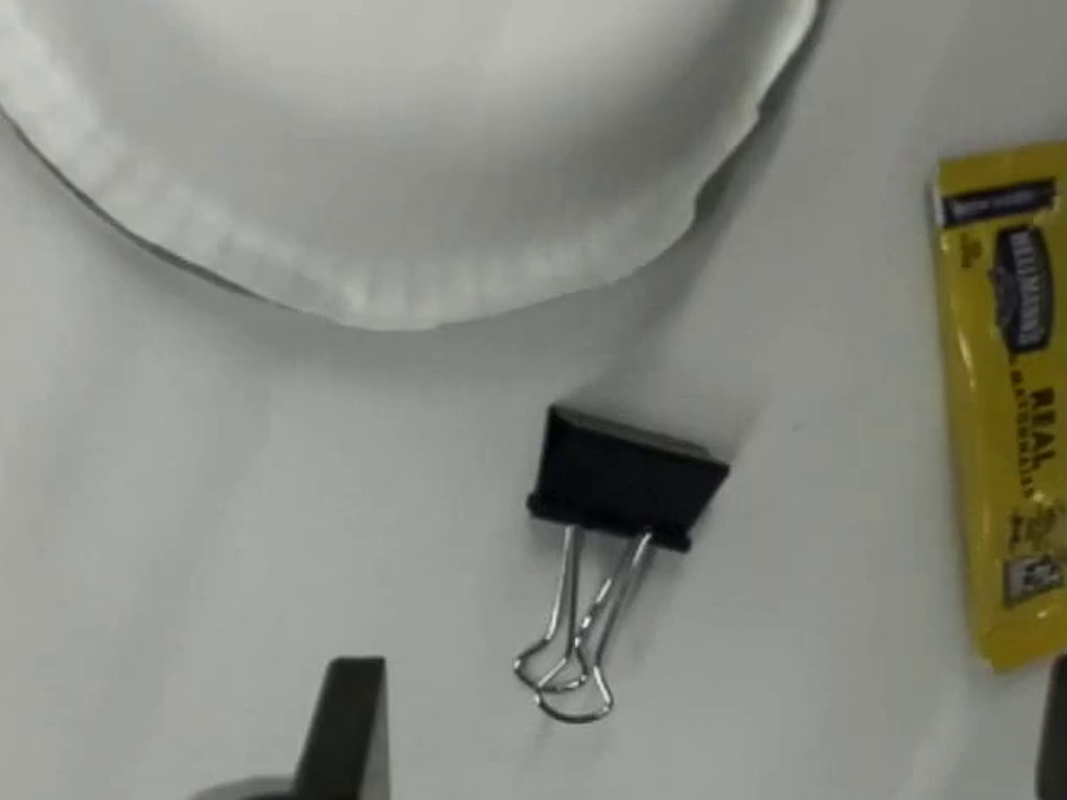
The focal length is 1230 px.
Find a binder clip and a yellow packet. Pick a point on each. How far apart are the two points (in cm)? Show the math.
Binder clip: pixel (629, 481), depth ≈ 22.7 cm
Yellow packet: pixel (1009, 196), depth ≈ 23.4 cm
Gap across the image ≈ 9.1 cm
Depth gap = 23.4 - 22.7 = 0.7 cm
Distance = sqrt(gap across the image^2 + depth gap^2) = sqrt(9.1^2 + 0.7^2) = 9.1 cm
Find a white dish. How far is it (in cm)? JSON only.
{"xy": [407, 121], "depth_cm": 16.5}
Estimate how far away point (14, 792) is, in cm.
22.1
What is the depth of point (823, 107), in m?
0.22
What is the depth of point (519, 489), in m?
0.23
